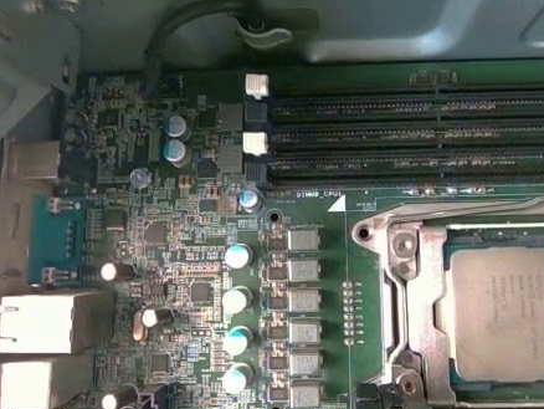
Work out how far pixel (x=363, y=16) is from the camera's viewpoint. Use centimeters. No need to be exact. 16
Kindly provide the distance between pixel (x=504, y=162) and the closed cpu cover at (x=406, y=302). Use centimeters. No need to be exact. 6
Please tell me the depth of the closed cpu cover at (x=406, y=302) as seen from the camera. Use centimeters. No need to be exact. 16
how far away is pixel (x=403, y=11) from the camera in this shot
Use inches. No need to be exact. 6
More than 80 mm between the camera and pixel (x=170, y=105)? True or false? True.
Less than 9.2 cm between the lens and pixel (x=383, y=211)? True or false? False.
